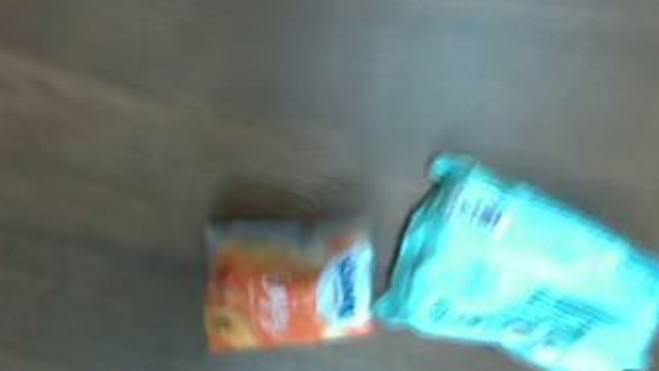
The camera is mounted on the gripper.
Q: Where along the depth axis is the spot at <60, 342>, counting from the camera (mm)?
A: 305 mm
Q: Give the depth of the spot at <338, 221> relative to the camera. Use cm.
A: 30.2 cm
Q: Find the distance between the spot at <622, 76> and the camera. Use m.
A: 0.297 m
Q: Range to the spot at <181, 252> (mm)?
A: 301 mm
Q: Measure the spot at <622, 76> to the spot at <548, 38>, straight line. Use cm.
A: 4.0 cm
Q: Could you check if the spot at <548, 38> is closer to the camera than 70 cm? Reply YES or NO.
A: YES
